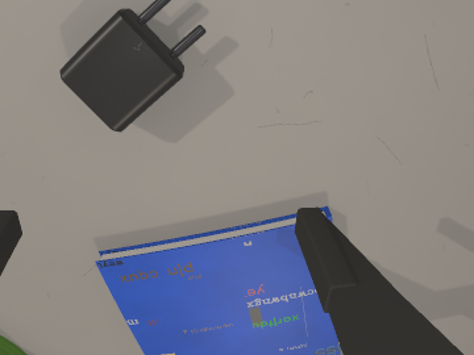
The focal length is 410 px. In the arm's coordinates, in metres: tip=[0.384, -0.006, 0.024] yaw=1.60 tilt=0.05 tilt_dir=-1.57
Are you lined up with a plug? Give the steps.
Plug: pixel (127, 66)
Going straight down, the gripper lands at: (175, 121)
Offset right in the picture ≈ -0.017 m
Offset up in the picture ≈ 0.031 m
Picture right, in the arm's axes = (cos(yaw), sin(yaw)) = (cos(1.60), sin(1.60)) = (-0.029, 1.000)
Picture up, in the arm's axes = (-sin(yaw), cos(yaw)) = (-1.000, -0.029)
Move = offset right * picture right + offset up * picture up = -0.017 * (-0.029, 1.000) + 0.031 * (-1.000, -0.029) = (-0.031, -0.018) m
New position = tip + move = (0.384, -0.006) + (-0.031, -0.018) = (0.353, -0.024) m
Distance to move = sqrt((-0.031)^2 + (-0.018)^2) = 0.036 m
Lined up (within 0.02 m)? 0.036 >= 0.02, so no
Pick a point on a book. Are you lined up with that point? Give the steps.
Book: pixel (229, 320)
Going straight down, the gripper lands at: (175, 121)
Offset right in the picture ≈ 0.029 m
Offset up in the picture ≈ -0.119 m
Picture right, in the arm's axes = (cos(yaw), sin(yaw)) = (cos(1.60), sin(1.60)) = (-0.029, 1.000)
Picture up, in the arm's axes = (-sin(yaw), cos(yaw)) = (-1.000, -0.029)
Move = offset right * picture right + offset up * picture up = 0.029 * (-0.029, 1.000) + (-0.119) * (-1.000, -0.029) = (0.118, 0.032) m
New position = tip + move = (0.384, -0.006) + (0.118, 0.032) = (0.502, 0.026) m
Distance to move = sqrt(0.118^2 + 0.032^2) = 0.122 m
Lined up (within 0.02 m)? 0.122 >= 0.02, so no
